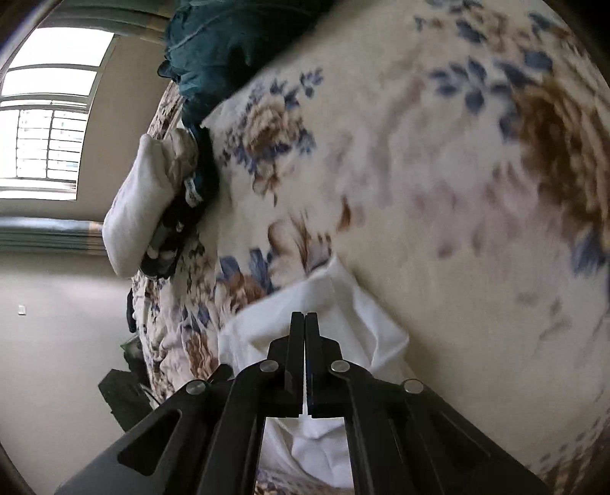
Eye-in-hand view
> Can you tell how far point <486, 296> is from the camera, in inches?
5.3 in or so.
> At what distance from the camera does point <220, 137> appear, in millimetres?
It's roughly 403 mm from the lens.
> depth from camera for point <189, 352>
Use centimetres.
The camera is 44.7 cm from point <189, 352>.
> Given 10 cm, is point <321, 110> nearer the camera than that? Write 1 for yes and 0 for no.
0
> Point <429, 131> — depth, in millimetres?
It's roughly 163 mm from the lens.
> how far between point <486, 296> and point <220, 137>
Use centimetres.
They're about 48.5 cm apart.
